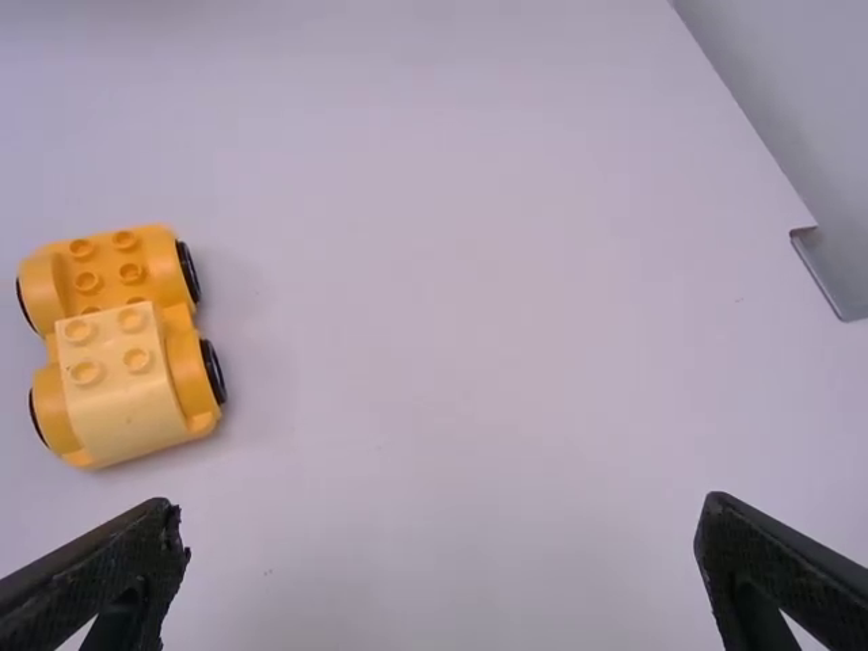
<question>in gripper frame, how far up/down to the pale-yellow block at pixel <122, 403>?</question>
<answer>It's 0.026 m down in the gripper's frame.</answer>
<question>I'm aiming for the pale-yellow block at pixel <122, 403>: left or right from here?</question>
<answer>From what I can see, left.</answer>
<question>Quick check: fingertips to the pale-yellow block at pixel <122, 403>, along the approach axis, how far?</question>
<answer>I'd say 0.078 m.</answer>
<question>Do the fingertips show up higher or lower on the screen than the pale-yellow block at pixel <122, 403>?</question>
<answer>The fingertips are lower in the image.</answer>
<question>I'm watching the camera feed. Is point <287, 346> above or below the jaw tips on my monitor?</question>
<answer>In the frame, point <287, 346> is above the jaw tips.</answer>
